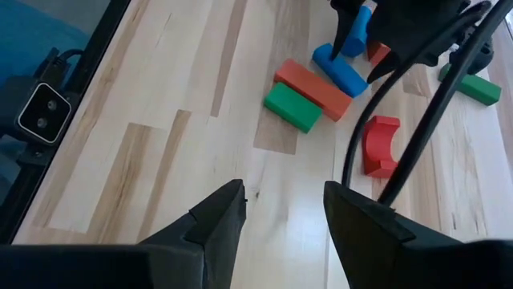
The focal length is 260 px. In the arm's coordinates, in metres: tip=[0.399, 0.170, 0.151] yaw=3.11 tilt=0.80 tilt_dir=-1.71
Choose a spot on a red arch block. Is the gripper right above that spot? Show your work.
Red arch block: pixel (381, 127)
Where the gripper would land: (254, 231)
Gap right in the image ≈ 0.133 m
Gap up in the image ≈ 0.105 m
Image right, in the arm's axes = (cos(yaw), sin(yaw)) = (cos(3.11), sin(3.11)) = (-1.000, 0.032)
Image up, in the arm's axes = (-sin(yaw), cos(yaw)) = (-0.032, -1.000)
Move = gap right * image right + gap up * image up = 0.133 * (-1.000, 0.032) + 0.105 * (-0.032, -1.000) = (-0.136, -0.101) m
Goal = tip + move = (0.399, 0.170) + (-0.136, -0.101) = (0.263, 0.069) m
Length of the move = sqrt((-0.136)^2 + (-0.101)^2) = 0.169 m
Lined up (within 0.02 m)? 0.169 >= 0.02, so no
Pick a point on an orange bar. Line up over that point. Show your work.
Orange bar: pixel (292, 75)
Where the gripper would land: (254, 231)
Gap right in the image ≈ 0.039 m
Gap up in the image ≈ 0.168 m
Image right, in the arm's axes = (cos(yaw), sin(yaw)) = (cos(3.11), sin(3.11)) = (-1.000, 0.032)
Image up, in the arm's axes = (-sin(yaw), cos(yaw)) = (-0.032, -1.000)
Move = gap right * image right + gap up * image up = 0.039 * (-1.000, 0.032) + 0.168 * (-0.032, -1.000) = (-0.044, -0.167) m
Goal = tip + move = (0.399, 0.170) + (-0.044, -0.167) = (0.355, 0.003) m
Length of the move = sqrt((-0.044)^2 + (-0.167)^2) = 0.173 m
Lined up before the move (within 0.02 m)? 0.173 >= 0.02, so no
